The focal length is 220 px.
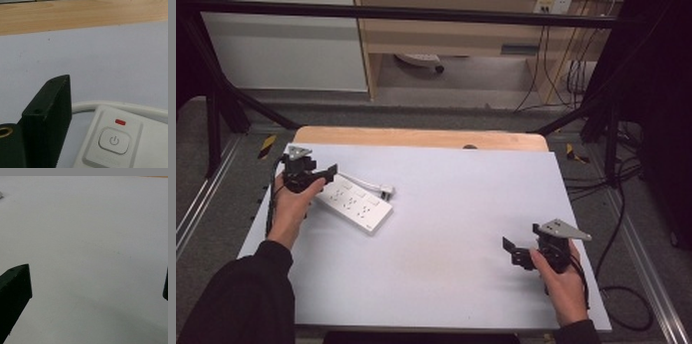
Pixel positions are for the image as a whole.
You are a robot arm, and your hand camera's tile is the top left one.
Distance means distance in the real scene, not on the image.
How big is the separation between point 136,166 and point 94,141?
1.13 inches

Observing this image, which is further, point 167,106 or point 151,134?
point 167,106

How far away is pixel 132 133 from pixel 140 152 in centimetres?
1.2

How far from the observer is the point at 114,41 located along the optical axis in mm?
230

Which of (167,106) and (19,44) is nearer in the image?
(167,106)

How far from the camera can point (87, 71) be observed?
203 mm

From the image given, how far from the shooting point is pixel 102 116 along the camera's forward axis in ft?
0.47

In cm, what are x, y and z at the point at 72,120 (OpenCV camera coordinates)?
(-0.9, 2.9, 17.0)

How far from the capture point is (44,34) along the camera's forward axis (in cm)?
23.7

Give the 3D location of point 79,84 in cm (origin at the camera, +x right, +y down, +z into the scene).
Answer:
(-0.4, 0.0, 19.3)

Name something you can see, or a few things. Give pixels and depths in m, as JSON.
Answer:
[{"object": "small red light", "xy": [120, 121], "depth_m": 0.140}, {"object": "grey power button", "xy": [112, 140], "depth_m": 0.132}]

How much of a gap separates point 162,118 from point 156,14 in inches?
7.47

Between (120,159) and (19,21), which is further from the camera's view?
(19,21)

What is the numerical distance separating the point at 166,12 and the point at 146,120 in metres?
0.22

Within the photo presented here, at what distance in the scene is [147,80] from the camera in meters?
0.20

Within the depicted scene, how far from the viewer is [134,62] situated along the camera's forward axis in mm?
210

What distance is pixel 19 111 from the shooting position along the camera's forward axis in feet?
0.58

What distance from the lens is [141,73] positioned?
0.658ft
